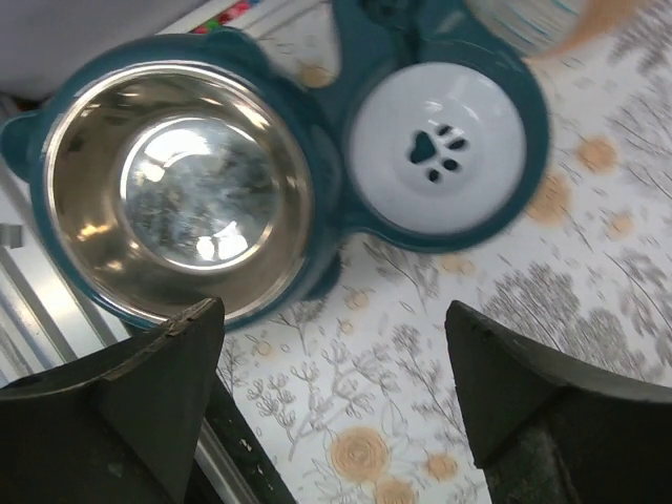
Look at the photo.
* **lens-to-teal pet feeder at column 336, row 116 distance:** 21 cm.
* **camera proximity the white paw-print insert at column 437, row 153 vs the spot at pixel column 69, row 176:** The spot at pixel column 69, row 176.
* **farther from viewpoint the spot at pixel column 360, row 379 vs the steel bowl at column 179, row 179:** The spot at pixel column 360, row 379.
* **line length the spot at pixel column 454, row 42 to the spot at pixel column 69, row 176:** 19 cm.
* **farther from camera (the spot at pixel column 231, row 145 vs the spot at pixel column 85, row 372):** The spot at pixel column 231, row 145.
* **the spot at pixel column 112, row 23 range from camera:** 24 cm.
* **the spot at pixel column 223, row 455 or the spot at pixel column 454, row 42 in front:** The spot at pixel column 454, row 42.
